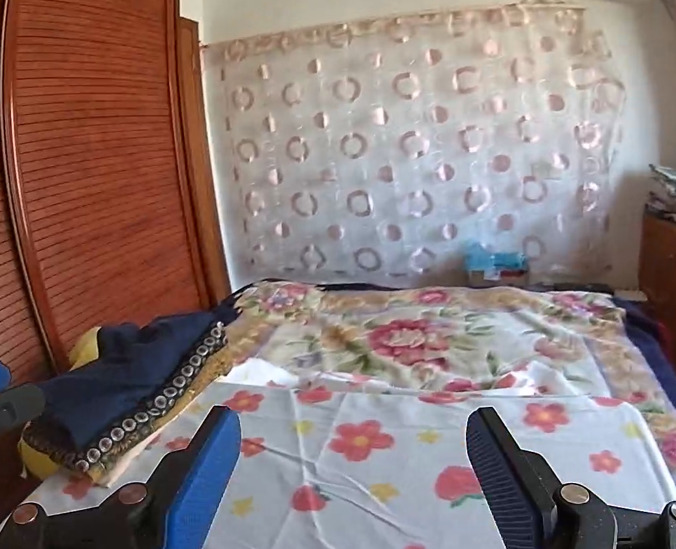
Operator: Which lies at the greater depth: the surface at 98,76 or the surface at 351,162?
Robot: surface at 351,162
Operator: Along the optical axis, what's the offset from the surface at 346,532 to the surface at 303,271 in m? Leave out the unit.
Robot: 2.07
Operator: How far back from the lens is the surface at 520,197 in m? Leave out the unit.
Robot: 1.90
Operator: Is the surface at 243,164 more distant from the camera than 3.5 meters? (Y/N)
Robot: N
Operator: For this image, determine the depth of the surface at 388,396. Answer in m. Leave out the unit.
Robot: 0.48
